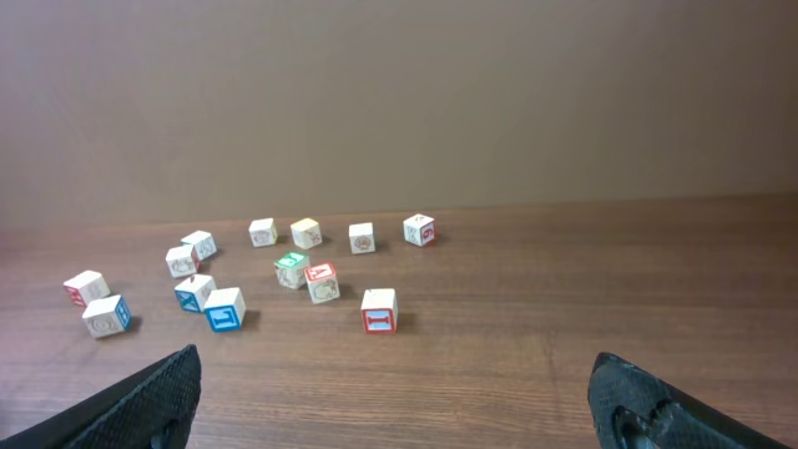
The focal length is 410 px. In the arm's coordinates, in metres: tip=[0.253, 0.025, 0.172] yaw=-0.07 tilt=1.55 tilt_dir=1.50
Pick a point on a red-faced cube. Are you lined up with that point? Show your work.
Red-faced cube: pixel (378, 307)
Going straight down, the gripper lands: below the image
Error right in the image ≈ -0.033 m
Error up in the image ≈ 0.233 m
Image right, in the arm's axes = (cos(yaw), sin(yaw)) = (cos(-0.07), sin(-0.07)) = (0.998, -0.070)
Image up, in the arm's axes = (-sin(yaw), cos(yaw)) = (0.070, 0.998)
Move = error right × image right + error up × image up = -0.033 × (0.998, -0.070) + 0.233 × (0.070, 0.998) = (-0.017, 0.235) m
Goal = tip + move = (0.253, 0.025) + (-0.017, 0.235) = (0.236, 0.260) m
Length of the move = √((-0.017)² + 0.235²) = 0.236 m
Lined up (within 0.02 m)? 0.236 ≥ 0.02, so no
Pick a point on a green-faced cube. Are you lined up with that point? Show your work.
Green-faced cube: pixel (292, 263)
Going straight down, the gripper lands: below the image
Error right in the image ≈ -0.136 m
Error up in the image ≈ 0.325 m
Image right, in the arm's axes = (cos(yaw), sin(yaw)) = (cos(-0.07), sin(-0.07)) = (0.998, -0.070)
Image up, in the arm's axes = (-sin(yaw), cos(yaw)) = (0.070, 0.998)
Move = error right × image right + error up × image up = -0.136 × (0.998, -0.070) + 0.325 × (0.070, 0.998) = (-0.113, 0.334) m
Goal = tip + move = (0.253, 0.025) + (-0.113, 0.334) = (0.140, 0.359) m
Length of the move = √((-0.113)² + 0.334²) = 0.353 m
Lined up (within 0.02 m)? 0.353 ≥ 0.02, so no
